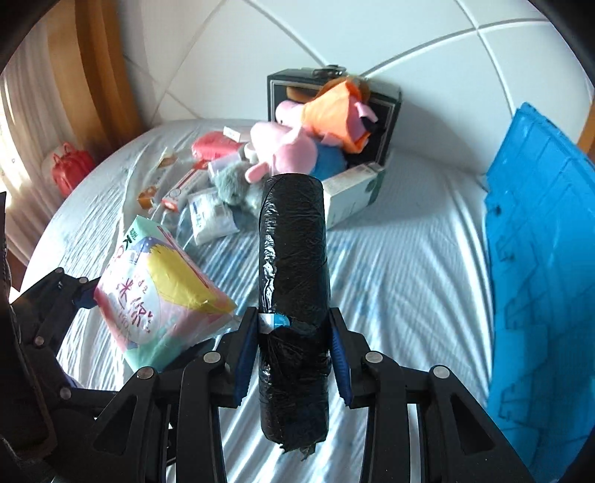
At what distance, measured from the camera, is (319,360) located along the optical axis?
0.10 metres

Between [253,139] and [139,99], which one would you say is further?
[139,99]

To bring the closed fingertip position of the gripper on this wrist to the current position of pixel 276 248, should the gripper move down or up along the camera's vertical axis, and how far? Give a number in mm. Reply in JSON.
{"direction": "up", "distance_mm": 38}

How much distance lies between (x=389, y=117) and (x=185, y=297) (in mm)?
429

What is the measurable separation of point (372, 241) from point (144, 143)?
0.71 meters

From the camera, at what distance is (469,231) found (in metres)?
0.38

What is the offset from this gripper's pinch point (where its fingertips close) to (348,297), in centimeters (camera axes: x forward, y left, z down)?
(17.3, -7.3, 2.7)

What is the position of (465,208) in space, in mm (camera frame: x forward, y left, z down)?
(412, -395, -96)

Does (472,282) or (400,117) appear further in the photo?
(400,117)

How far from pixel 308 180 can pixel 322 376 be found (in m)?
0.11

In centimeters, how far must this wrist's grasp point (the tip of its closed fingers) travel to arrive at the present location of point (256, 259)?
21.1

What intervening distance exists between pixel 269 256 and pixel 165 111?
89.5cm

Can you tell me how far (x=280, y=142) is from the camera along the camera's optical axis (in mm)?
305

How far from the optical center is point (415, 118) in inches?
17.59

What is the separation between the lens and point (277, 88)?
1.267ft

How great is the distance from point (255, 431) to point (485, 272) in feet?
1.50

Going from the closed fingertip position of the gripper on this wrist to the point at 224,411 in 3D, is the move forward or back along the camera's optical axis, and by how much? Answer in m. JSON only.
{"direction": "forward", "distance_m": 0.085}

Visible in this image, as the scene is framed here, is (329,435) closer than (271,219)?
No

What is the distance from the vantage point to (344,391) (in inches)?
2.77

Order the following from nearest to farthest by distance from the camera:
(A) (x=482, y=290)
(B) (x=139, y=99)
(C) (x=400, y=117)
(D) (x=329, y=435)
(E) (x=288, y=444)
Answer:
(E) (x=288, y=444), (D) (x=329, y=435), (A) (x=482, y=290), (C) (x=400, y=117), (B) (x=139, y=99)

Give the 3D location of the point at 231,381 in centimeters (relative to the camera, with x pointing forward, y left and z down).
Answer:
(6.7, 2.1, 4.4)

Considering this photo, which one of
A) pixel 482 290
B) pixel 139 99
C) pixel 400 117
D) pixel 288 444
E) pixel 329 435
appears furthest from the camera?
pixel 139 99

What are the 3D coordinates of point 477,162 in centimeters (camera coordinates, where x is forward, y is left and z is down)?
(44.0, -50.1, -23.9)

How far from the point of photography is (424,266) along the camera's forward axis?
12.98 inches

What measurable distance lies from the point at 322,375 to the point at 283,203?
9.3cm

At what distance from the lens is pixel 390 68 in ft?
1.22

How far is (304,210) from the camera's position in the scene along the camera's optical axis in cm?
12.5
